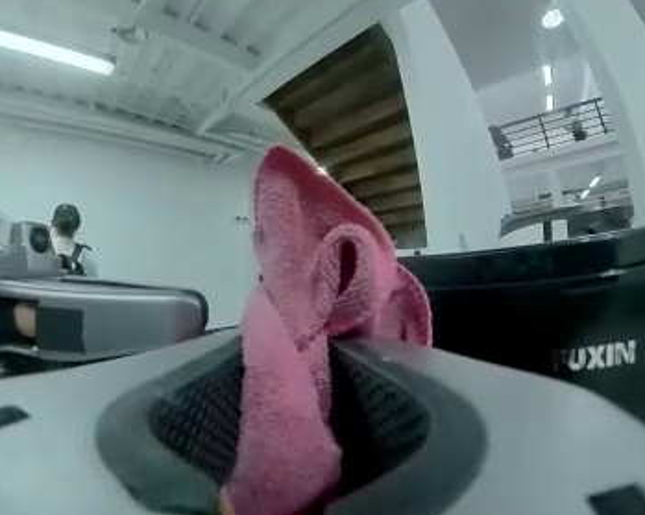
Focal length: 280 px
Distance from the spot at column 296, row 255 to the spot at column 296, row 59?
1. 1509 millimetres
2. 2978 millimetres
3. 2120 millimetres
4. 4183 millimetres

3. 2120 millimetres

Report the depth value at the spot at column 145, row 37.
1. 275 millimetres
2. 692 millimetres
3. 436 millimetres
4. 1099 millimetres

4. 1099 millimetres

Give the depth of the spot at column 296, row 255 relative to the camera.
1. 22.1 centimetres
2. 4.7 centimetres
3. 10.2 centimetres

3. 10.2 centimetres

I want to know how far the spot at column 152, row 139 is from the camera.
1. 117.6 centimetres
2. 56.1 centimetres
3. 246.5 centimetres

3. 246.5 centimetres

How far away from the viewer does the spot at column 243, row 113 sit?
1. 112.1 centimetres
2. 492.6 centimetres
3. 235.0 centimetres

3. 235.0 centimetres

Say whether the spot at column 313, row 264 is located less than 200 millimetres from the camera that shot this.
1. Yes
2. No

1. Yes

